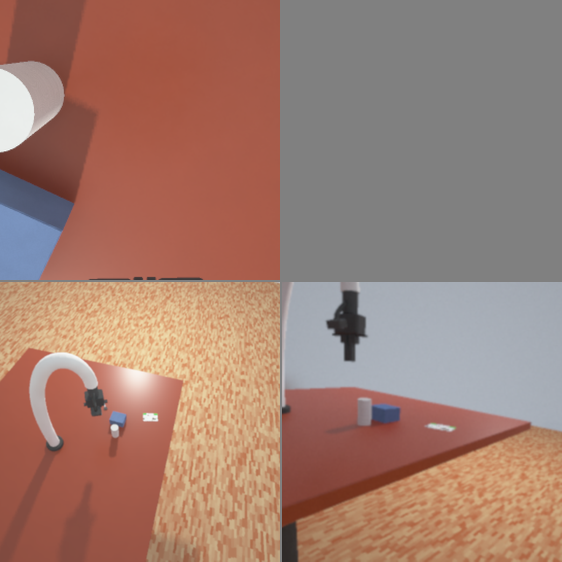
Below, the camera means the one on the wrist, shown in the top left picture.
Q: What's the length of the vector from the spot at pixel (273, 243) to the cylinder at (4, 104)? I need it in mm. Answer in a sentence.
A: The spot at pixel (273, 243) and the cylinder at (4, 104) sit about 202 millimeters from each other.
Q: is the spot at pixel (52, 147) more distant from the lens than the cylinder at (4, 104)
True or false?
A: true
Q: Camera distance of the spot at pixel (232, 37)? I need it in mm. Answer in a sentence.
A: Looking through the camera, the spot at pixel (232, 37) is about 262 millimeters away.
Q: Distance of the spot at pixel (5, 257) from camera < 470 millimeters? True or false?
A: true
Q: Taking depth into account, what's the distance between the spot at pixel (52, 147) and the spot at pixel (210, 180)? I need it in mm. Answer in a sentence.
A: distance from the spot at pixel (52, 147) to the spot at pixel (210, 180) is roughly 107 millimeters
